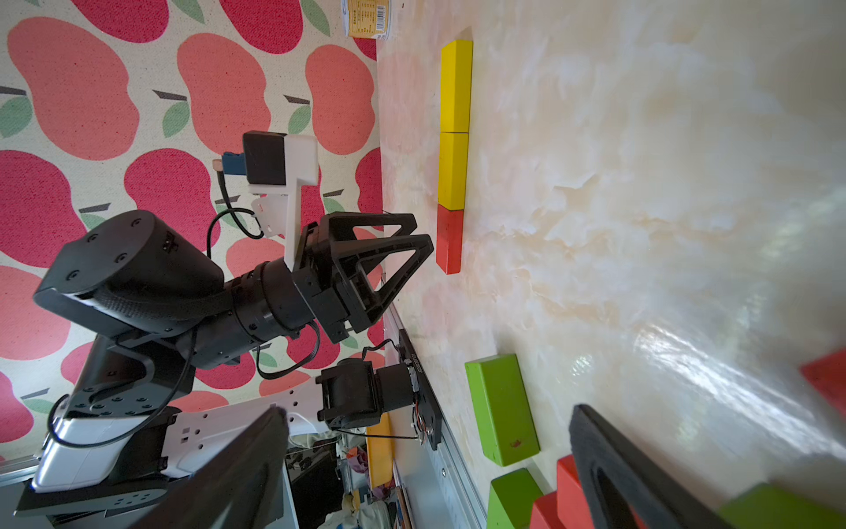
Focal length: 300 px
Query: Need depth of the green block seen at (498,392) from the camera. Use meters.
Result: 0.201 meters
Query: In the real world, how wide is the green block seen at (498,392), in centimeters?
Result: 3.7 centimeters
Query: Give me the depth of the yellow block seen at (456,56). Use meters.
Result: 0.222 meters
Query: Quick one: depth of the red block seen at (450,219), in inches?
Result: 10.5 inches
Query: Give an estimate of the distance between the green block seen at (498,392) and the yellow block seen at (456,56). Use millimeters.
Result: 228 millimeters
